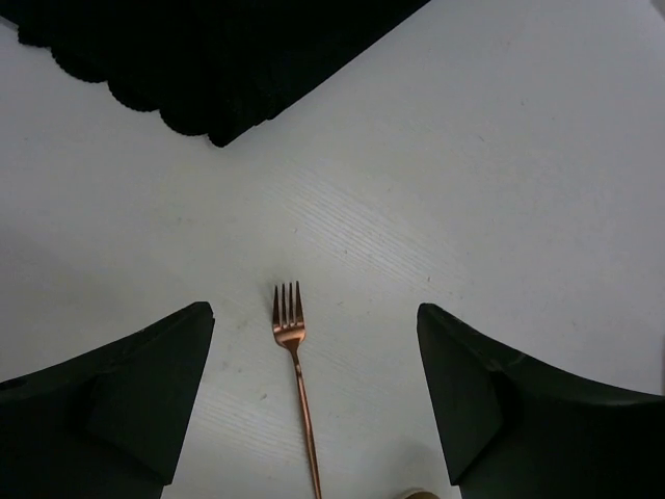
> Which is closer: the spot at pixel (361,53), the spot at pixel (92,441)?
the spot at pixel (92,441)
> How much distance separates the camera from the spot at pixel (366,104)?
0.347 metres
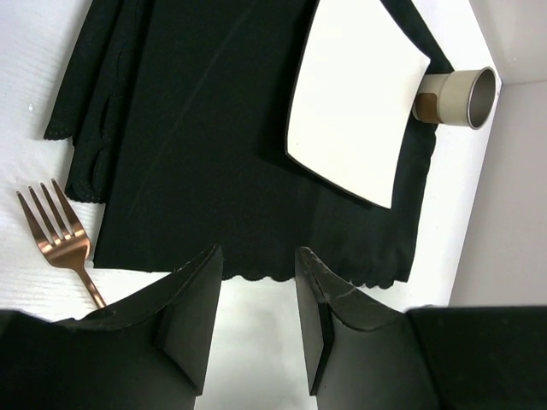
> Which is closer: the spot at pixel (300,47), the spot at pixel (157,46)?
the spot at pixel (157,46)
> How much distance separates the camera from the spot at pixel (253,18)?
0.274 metres
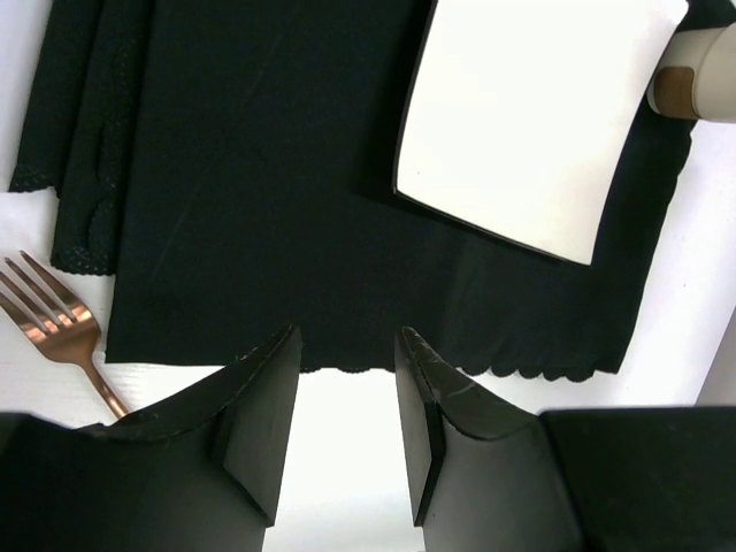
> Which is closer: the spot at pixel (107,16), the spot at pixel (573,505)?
the spot at pixel (573,505)
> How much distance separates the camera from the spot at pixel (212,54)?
0.206 metres
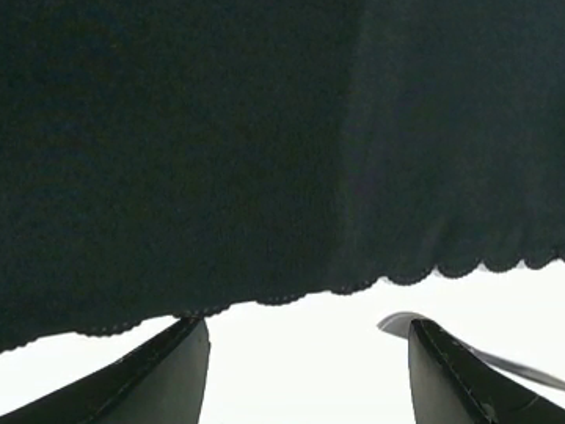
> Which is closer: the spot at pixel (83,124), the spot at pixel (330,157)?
the spot at pixel (83,124)
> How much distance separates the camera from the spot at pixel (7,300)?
0.214 metres
